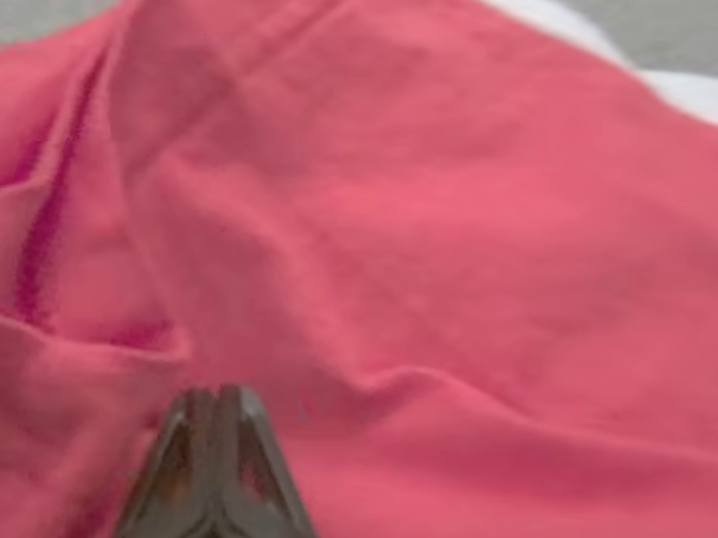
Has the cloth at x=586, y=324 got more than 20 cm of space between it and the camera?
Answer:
No.
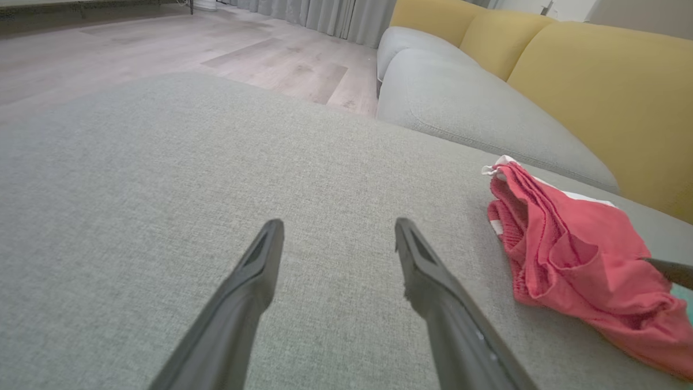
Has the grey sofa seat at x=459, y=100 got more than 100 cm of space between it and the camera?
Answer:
No.
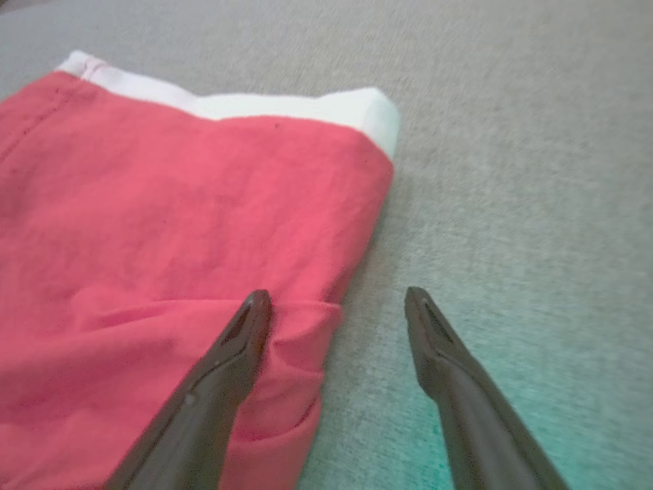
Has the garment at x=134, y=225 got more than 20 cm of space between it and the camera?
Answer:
No.
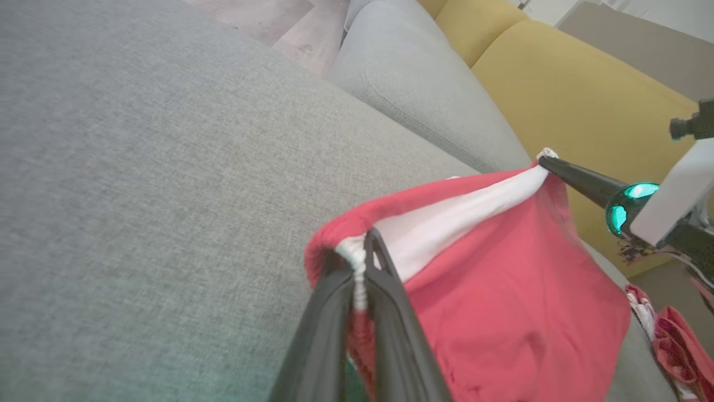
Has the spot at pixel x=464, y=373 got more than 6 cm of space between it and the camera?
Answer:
Yes.
